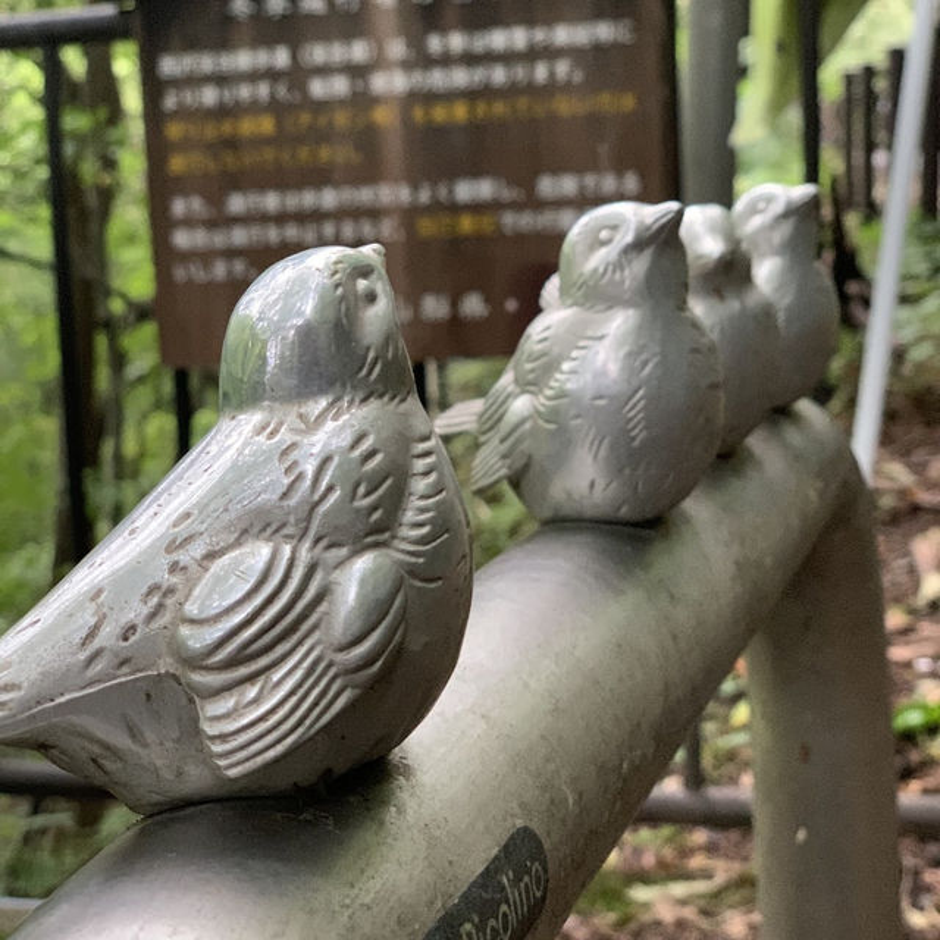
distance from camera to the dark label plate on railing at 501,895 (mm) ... 416
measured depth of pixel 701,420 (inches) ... 22.9
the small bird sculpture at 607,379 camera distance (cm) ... 57.6
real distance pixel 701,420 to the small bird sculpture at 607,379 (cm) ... 3.0
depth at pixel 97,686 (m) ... 0.389
